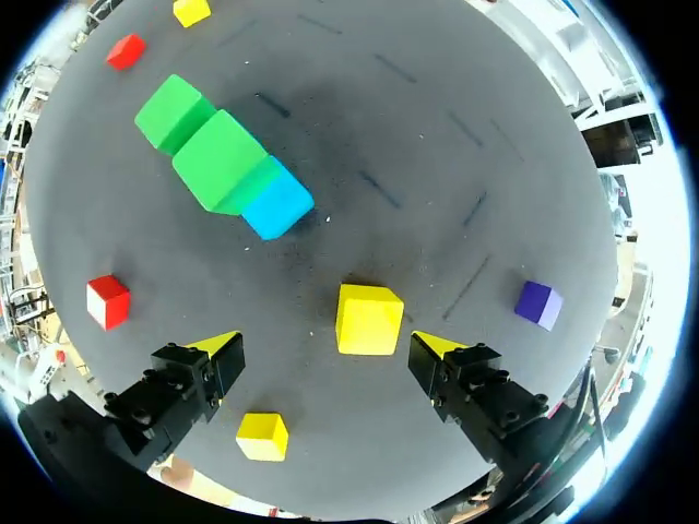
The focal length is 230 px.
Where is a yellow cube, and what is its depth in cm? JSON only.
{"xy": [369, 311], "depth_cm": 10.5}
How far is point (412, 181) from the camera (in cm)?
13.0
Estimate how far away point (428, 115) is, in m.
0.12
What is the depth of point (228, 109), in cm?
12.0
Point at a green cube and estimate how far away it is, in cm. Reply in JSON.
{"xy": [178, 109], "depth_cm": 6.5}
